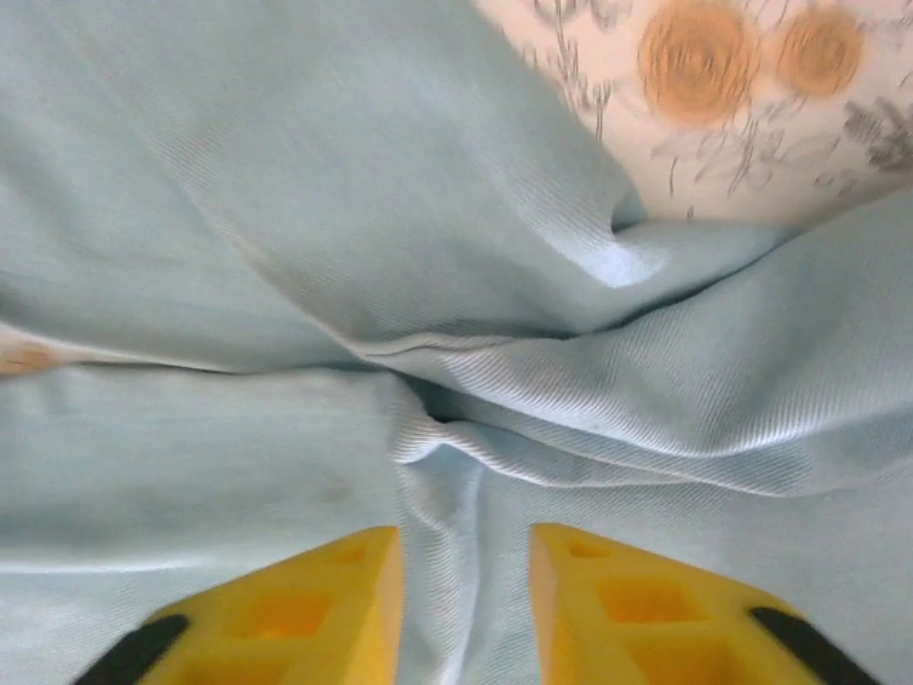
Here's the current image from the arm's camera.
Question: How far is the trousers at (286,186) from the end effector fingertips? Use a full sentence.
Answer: The straight-line distance between the gripper tips and the trousers at (286,186) is 12.9 centimetres.

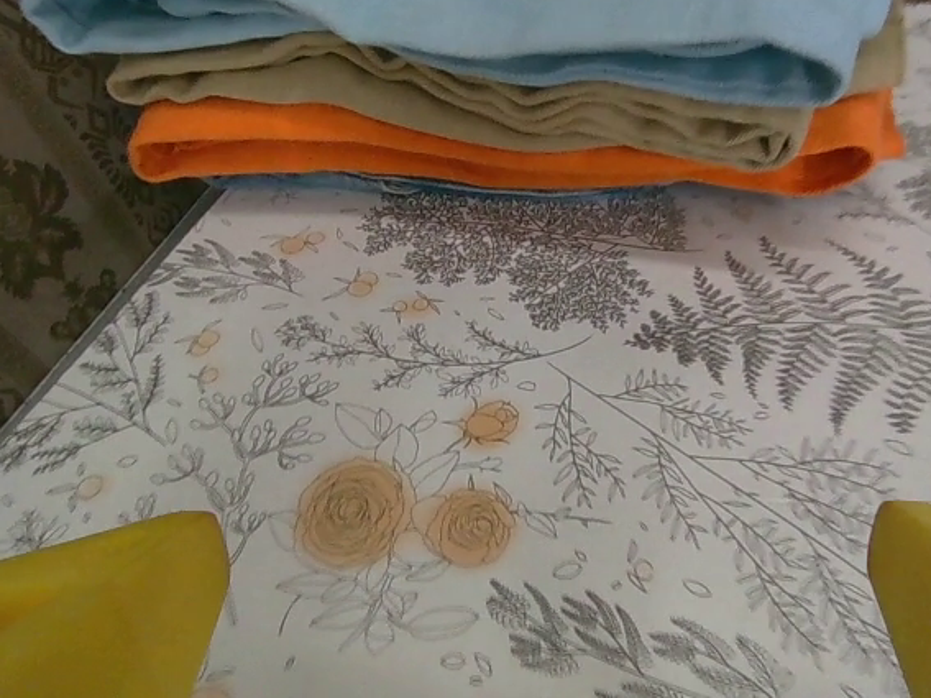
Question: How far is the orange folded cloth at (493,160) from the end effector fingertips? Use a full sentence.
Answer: The straight-line distance between the gripper tips and the orange folded cloth at (493,160) is 21.2 centimetres.

